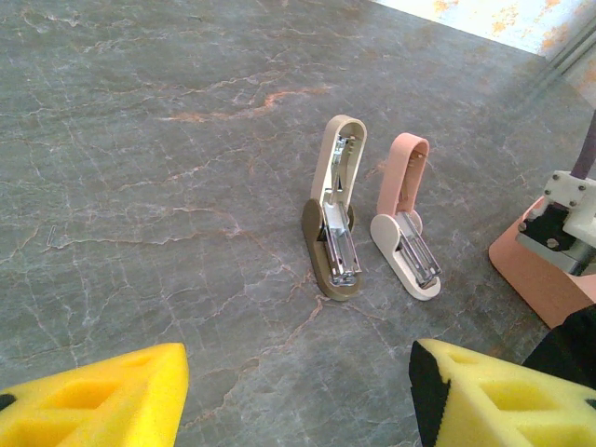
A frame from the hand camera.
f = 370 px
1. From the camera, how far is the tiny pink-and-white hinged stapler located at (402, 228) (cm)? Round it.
About 26 cm.
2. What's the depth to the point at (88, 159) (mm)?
About 220 mm.
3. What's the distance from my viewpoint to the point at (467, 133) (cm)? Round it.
About 42 cm.
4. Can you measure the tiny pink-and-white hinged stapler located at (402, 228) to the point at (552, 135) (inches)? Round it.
About 16 in.
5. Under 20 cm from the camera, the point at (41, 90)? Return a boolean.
False
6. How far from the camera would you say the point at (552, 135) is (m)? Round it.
About 0.51 m.
